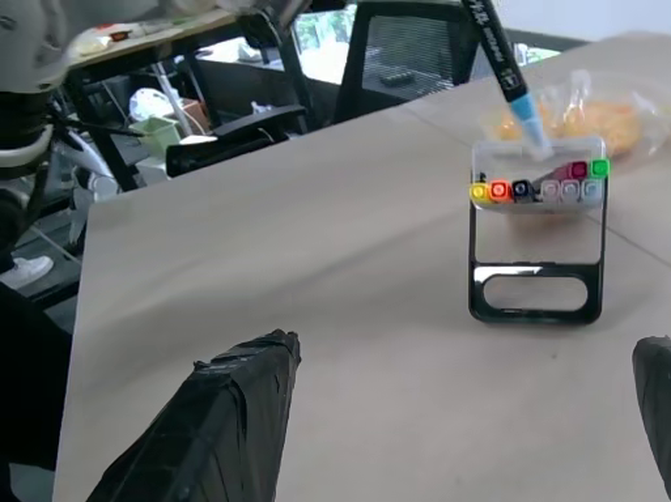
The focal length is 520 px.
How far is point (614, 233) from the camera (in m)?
0.36
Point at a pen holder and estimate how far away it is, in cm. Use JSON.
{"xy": [512, 247], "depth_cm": 36.2}
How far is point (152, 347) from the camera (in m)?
0.36
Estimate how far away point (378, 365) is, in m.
0.30
